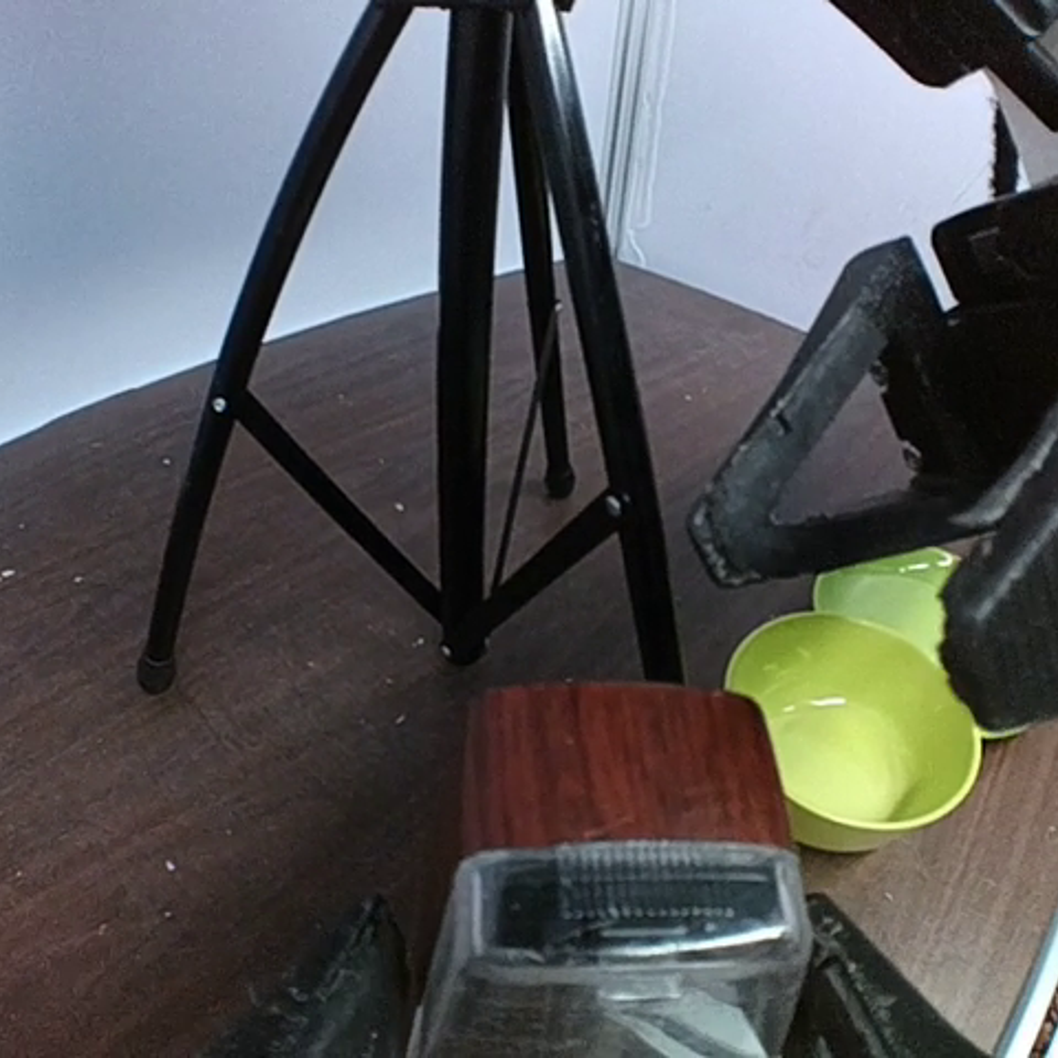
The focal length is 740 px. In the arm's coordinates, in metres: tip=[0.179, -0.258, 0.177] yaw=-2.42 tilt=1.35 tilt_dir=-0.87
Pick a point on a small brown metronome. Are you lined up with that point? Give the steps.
Small brown metronome: pixel (620, 765)
Spot straight below the gripper: (590, 937)
Error right in the picture ~ 0.000 m
Error up in the picture ~ 0.006 m
Picture right, in the arm's axes = (cos(yaw), sin(yaw)) = (cos(-2.42), sin(-2.42)) = (-0.751, -0.661)
Picture up, in the arm's axes = (-sin(yaw), cos(yaw)) = (0.661, -0.751)
Move = error right * picture right + error up * picture up = 0.000 * (-0.751, -0.661) + 0.006 * (0.661, -0.751) = (0.004, -0.005) m
Goal = tip + move = (0.179, -0.258) + (0.004, -0.005) = (0.183, -0.263) m
Distance to move = sqrt(0.004**2 + (-0.005)**2) = 0.006 m
Lined up (within 0.02 m)? 0.006 < 0.02, so yes
